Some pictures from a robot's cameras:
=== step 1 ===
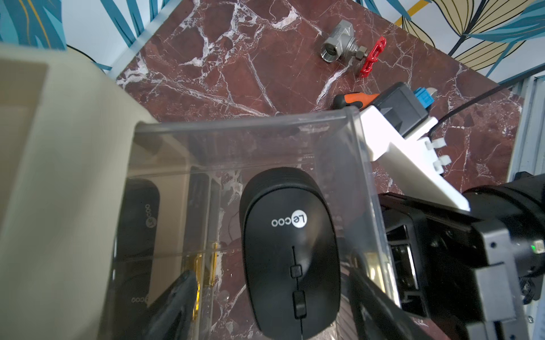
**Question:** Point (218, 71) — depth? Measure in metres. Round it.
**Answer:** 0.35 m

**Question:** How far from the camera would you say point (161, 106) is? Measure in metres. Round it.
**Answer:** 0.33 m

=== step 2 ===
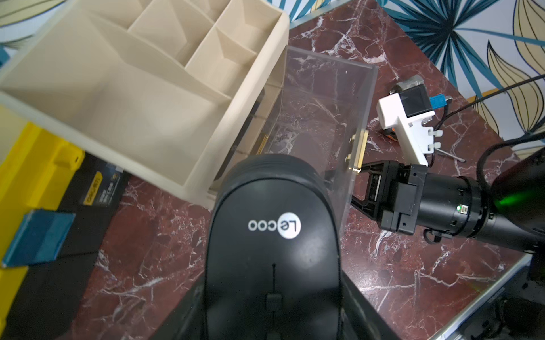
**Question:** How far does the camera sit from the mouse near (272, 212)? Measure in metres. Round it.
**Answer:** 0.08 m

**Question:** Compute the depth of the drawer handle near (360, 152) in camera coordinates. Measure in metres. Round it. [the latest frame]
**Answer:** 0.21 m

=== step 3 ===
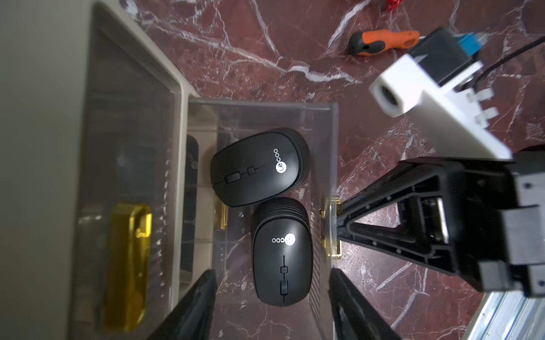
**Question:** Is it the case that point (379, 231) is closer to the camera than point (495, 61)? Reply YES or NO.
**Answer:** YES

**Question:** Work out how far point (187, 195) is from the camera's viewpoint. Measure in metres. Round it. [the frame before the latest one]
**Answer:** 0.15 m

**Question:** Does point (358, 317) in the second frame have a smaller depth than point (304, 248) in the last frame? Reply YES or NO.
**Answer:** YES

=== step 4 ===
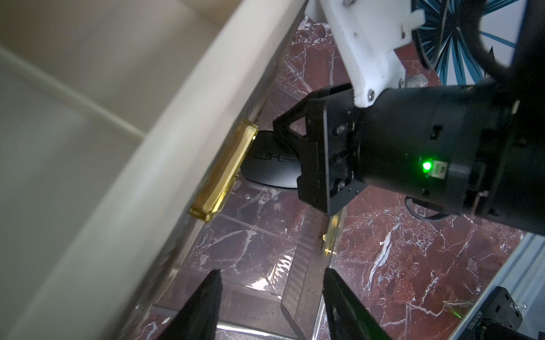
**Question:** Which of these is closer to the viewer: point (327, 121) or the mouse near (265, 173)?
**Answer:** point (327, 121)

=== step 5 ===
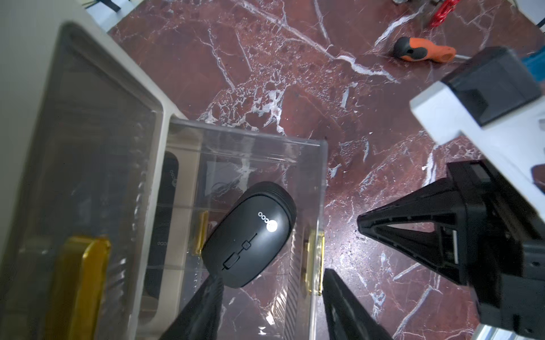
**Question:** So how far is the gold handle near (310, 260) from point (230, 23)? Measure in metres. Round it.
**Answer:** 0.35 m

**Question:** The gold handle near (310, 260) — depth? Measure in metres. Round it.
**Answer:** 0.14 m

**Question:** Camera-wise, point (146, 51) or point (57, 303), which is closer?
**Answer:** point (57, 303)

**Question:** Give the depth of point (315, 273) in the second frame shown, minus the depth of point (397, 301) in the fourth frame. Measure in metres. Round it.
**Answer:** -0.25 m

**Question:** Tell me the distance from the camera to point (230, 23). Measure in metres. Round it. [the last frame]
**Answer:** 0.31 m

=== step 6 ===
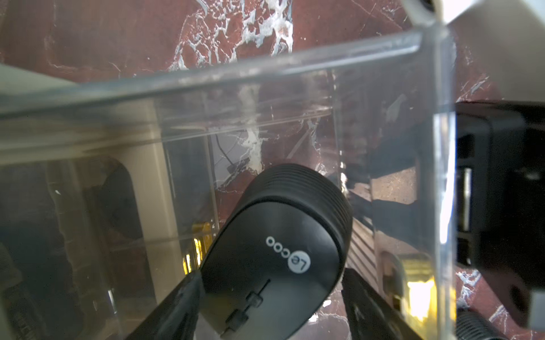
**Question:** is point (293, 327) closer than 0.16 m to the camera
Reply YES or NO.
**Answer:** YES

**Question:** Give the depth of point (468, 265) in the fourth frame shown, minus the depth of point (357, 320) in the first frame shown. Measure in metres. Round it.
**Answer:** 0.30 m

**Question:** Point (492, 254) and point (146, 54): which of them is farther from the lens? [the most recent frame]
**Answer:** point (146, 54)

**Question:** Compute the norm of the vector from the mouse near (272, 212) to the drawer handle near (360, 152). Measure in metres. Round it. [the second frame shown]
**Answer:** 0.17 m

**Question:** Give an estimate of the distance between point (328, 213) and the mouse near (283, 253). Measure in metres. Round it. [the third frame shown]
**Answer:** 0.06 m

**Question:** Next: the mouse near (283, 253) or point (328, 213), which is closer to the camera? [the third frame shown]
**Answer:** point (328, 213)

